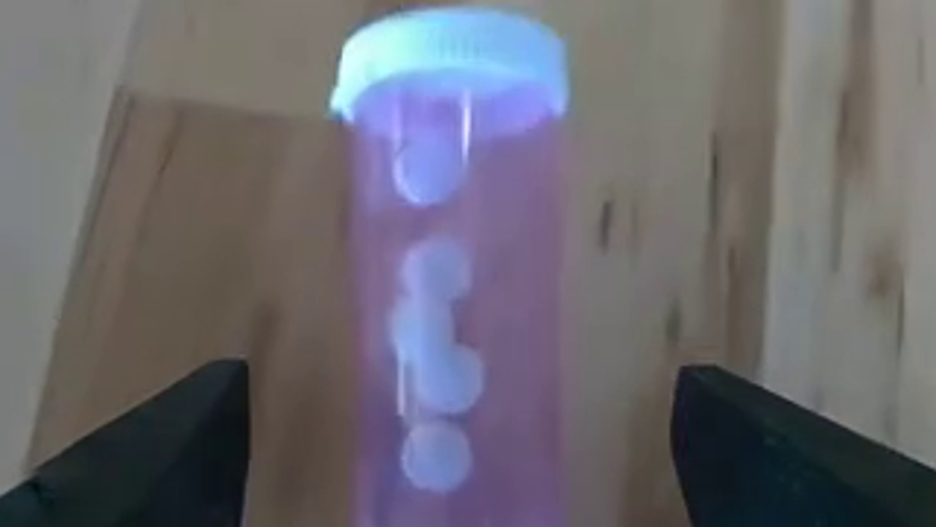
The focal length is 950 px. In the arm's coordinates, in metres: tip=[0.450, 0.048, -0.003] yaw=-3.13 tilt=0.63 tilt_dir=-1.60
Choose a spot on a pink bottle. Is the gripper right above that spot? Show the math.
Pink bottle: pixel (451, 95)
Going straight down, the gripper lands at: (475, 417)
Offset right in the image ≈ -0.004 m
Offset up in the image ≈ 0.035 m
Image right, in the arm's axes = (cos(yaw), sin(yaw)) = (cos(-3.13), sin(-3.13)) = (-1.000, -0.012)
Image up, in the arm's axes = (-sin(yaw), cos(yaw)) = (0.012, -1.000)
Move = offset right · image right + offset up · image up = -0.004 · (-1.000, -0.012) + 0.035 · (0.012, -1.000) = (0.004, -0.035) m
New position = tip + move = (0.450, 0.048) + (0.004, -0.035) = (0.454, 0.013) m
Length of the move = √(0.004² + (-0.035)²) = 0.035 m
Lined up (within 0.02 m)? 0.035 ≥ 0.02, so no
